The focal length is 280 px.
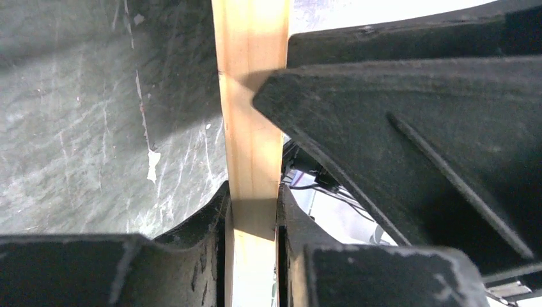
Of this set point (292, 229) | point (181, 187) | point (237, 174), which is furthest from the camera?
point (181, 187)

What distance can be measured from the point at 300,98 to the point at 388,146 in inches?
0.98

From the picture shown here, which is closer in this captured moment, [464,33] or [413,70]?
[413,70]

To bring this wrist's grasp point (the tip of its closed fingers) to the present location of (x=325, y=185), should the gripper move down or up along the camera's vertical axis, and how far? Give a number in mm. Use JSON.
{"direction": "down", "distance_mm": 45}

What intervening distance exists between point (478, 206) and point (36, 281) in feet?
0.289

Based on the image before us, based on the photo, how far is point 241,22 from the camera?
7.4 cm

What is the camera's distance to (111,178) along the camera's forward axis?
0.235 metres

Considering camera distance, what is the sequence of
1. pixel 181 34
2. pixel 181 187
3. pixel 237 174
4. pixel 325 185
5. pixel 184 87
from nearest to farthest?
pixel 237 174 → pixel 181 34 → pixel 184 87 → pixel 181 187 → pixel 325 185

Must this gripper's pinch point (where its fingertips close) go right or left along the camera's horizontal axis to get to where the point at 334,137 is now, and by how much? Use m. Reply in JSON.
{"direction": "right", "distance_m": 0.023}

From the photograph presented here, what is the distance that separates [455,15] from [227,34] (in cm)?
7.3

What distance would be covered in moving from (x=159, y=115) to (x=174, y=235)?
0.675 feet

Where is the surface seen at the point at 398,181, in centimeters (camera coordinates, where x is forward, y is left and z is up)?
(7.3, -3.4, -0.7)

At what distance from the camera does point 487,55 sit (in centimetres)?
8.8

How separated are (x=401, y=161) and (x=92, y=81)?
0.208 metres

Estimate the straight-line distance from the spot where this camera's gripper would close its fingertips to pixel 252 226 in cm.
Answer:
6.2

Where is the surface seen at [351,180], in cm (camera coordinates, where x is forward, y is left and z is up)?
(7.6, -2.2, -0.7)

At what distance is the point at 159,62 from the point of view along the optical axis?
0.237m

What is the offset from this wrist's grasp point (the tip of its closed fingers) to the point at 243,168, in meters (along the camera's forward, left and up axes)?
(-0.043, 0.004, 0.012)

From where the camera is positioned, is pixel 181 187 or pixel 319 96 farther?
pixel 181 187

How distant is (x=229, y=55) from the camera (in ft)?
0.260

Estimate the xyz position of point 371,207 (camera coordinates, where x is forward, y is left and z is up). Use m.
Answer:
(0.077, -0.028, -0.015)

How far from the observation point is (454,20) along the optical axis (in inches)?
3.39

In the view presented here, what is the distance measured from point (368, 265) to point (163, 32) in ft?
0.823

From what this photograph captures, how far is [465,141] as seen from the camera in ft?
0.203

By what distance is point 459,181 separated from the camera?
67 millimetres

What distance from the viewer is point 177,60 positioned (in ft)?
0.830

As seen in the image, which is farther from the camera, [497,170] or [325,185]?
[325,185]
